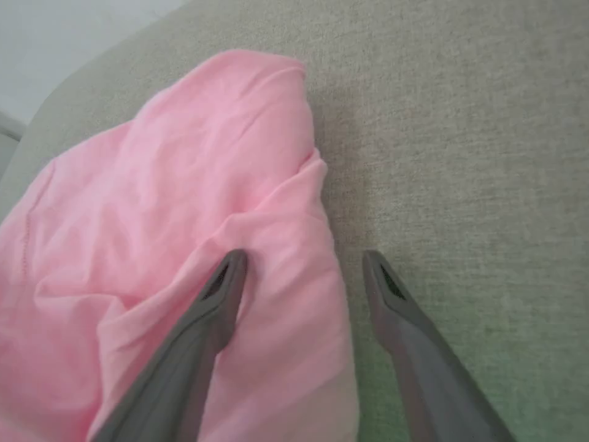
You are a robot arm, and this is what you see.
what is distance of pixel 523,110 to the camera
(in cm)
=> ~11.5 centimeters
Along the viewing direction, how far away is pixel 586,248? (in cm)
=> ~8.9 centimeters
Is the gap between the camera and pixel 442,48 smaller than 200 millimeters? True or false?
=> true
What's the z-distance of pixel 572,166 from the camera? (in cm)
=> ~10.0 centimeters
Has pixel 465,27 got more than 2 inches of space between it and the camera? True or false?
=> true
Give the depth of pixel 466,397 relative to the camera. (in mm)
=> ~56 millimeters
